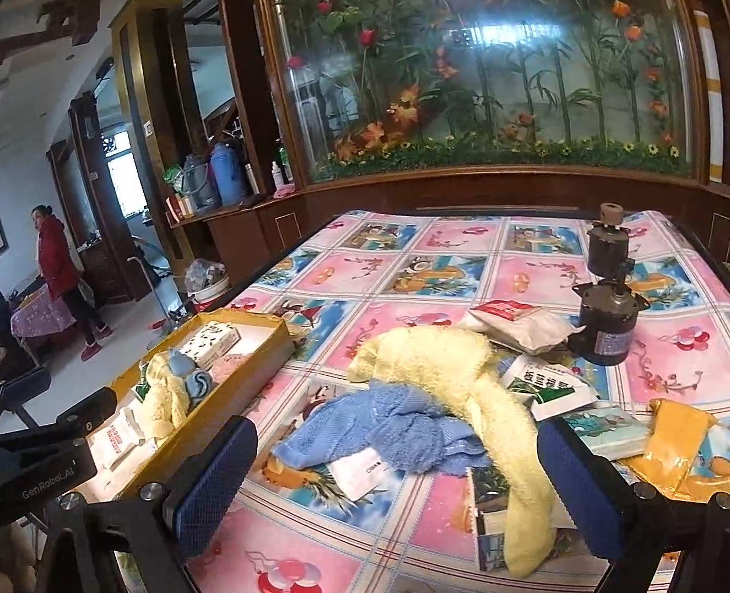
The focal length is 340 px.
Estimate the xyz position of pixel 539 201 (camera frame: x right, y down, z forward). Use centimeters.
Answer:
(67.2, -38.4, 116.6)

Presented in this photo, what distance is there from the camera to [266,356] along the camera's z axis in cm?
34.3

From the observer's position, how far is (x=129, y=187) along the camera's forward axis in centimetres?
383.7

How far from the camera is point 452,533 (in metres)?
0.17

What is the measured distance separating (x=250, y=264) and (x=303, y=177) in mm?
558

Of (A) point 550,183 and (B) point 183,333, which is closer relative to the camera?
(B) point 183,333

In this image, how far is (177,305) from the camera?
95.64 inches

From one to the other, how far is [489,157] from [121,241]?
12.132 feet

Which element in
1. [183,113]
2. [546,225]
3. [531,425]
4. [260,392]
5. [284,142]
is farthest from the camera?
[183,113]

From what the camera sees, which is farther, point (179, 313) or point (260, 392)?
point (179, 313)

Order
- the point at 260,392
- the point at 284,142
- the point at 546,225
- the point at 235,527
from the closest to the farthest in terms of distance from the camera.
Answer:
the point at 235,527 → the point at 260,392 → the point at 546,225 → the point at 284,142

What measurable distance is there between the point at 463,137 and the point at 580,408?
131.4 cm

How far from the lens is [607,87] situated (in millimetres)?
886

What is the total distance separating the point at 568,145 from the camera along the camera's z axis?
42.29 inches

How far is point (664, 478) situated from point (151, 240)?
4685mm

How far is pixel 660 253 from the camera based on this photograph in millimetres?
361

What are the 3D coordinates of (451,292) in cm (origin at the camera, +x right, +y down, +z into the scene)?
(11.0, -0.6, 42.5)

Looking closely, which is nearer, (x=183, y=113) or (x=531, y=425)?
(x=531, y=425)

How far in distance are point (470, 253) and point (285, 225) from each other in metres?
1.31

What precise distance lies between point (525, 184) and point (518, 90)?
15.76 inches

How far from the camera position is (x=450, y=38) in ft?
3.39

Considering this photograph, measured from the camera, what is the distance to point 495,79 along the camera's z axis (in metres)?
1.08

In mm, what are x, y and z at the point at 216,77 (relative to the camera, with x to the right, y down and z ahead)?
(-2078, -2993, 3606)
